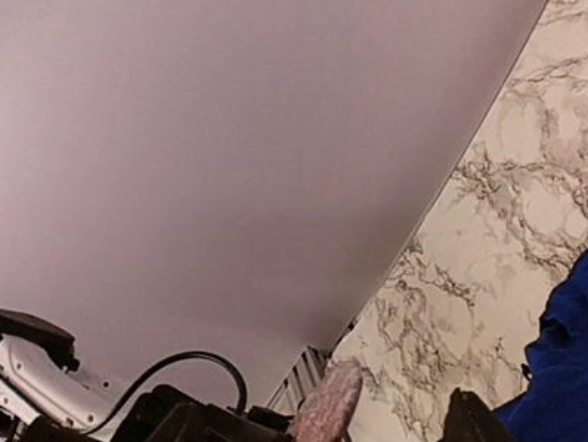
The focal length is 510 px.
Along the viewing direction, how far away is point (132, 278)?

approximately 72.0 cm

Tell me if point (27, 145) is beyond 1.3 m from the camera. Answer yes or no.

no

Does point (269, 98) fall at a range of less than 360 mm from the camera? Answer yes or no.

no

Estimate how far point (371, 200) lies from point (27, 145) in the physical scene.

approximately 49.9 cm

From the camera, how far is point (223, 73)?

approximately 64.9 cm

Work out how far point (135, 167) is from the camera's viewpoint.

approximately 67.0 cm

